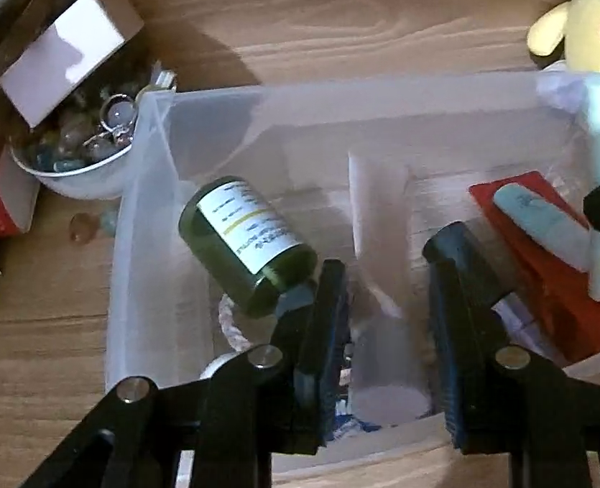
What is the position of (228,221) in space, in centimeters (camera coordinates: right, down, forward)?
(-2.9, -0.8, 18.0)

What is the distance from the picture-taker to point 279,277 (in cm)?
17.2

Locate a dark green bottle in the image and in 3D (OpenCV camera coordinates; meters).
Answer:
[241, 244], at (-0.023, 0.001, 0.175)

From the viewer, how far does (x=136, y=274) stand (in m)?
0.146

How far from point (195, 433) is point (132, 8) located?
0.817 feet

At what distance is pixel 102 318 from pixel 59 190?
73 mm

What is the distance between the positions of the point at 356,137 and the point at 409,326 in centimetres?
14.0

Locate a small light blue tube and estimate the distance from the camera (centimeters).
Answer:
(543, 218), 20.4 centimeters

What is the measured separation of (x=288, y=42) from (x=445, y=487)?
28.0 centimetres

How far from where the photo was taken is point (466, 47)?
30.7 cm

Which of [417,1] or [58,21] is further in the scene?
[417,1]

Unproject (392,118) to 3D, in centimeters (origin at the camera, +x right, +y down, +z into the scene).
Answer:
(4.7, -6.5, 21.8)

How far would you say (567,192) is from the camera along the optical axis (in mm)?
248

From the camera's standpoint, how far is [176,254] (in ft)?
0.647

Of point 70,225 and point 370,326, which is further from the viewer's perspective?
point 70,225

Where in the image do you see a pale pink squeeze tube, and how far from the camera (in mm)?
(385, 271), 124 mm

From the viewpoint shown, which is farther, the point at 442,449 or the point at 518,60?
the point at 518,60

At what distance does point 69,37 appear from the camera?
17.9cm

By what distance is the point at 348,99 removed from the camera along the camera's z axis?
204 mm

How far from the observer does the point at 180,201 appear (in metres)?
0.224

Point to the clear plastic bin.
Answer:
[154,159]
